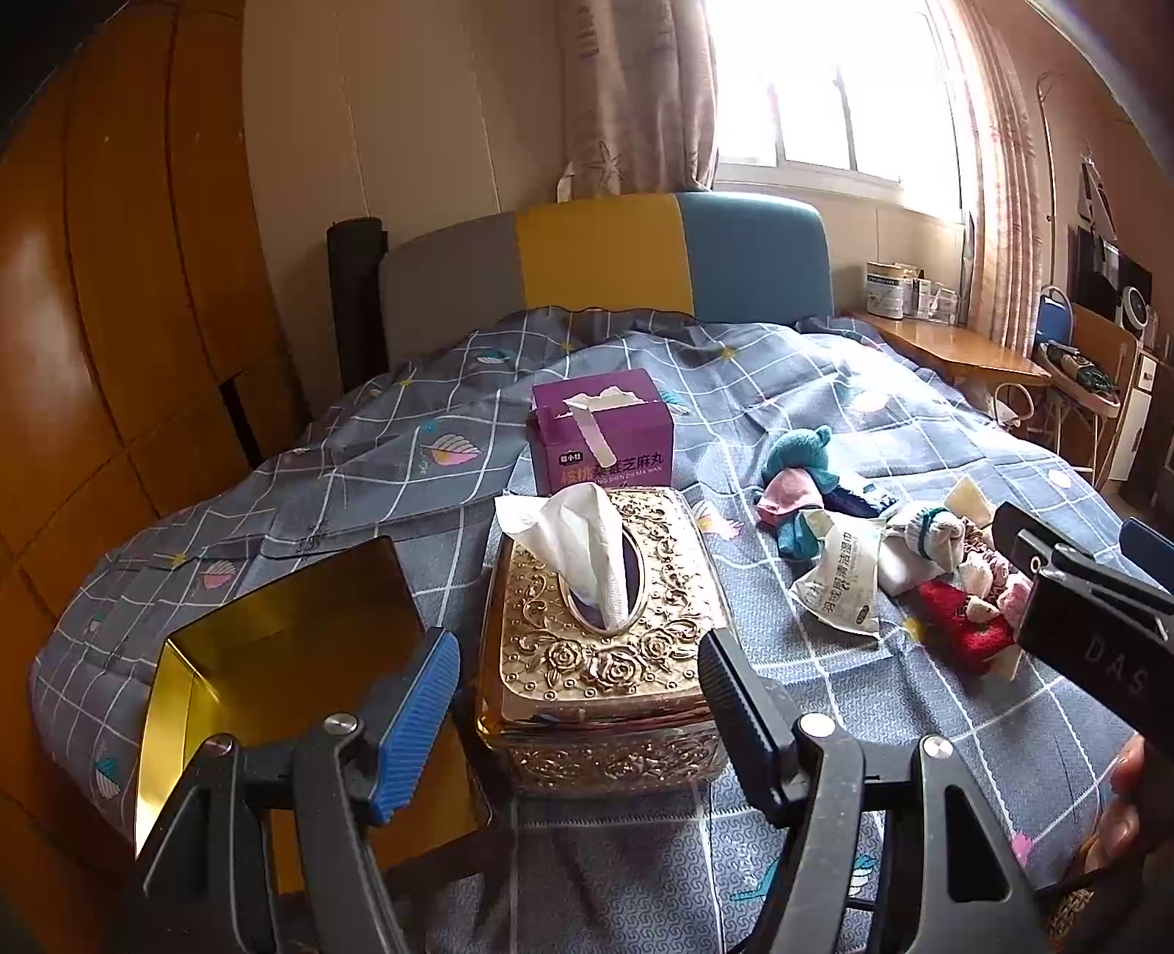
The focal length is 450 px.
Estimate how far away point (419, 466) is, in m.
0.574
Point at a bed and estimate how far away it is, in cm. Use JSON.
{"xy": [844, 412], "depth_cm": 55.3}
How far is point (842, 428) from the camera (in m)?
0.531
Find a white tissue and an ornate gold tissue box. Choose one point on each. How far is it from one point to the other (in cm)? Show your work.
White tissue: pixel (580, 544), depth ≈ 20.4 cm
Ornate gold tissue box: pixel (610, 646), depth ≈ 18.8 cm
Difference in the image plane ≈ 4.5 cm
Depth difference = 20.4 − 18.8 = 1.6 cm
Straight-line distance = √(difference in the image plane² + depth difference²) = √(4.5² + 1.6²) = 4.8 cm
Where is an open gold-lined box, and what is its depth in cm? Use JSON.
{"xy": [287, 661], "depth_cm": 32.9}
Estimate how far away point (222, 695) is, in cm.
29.7
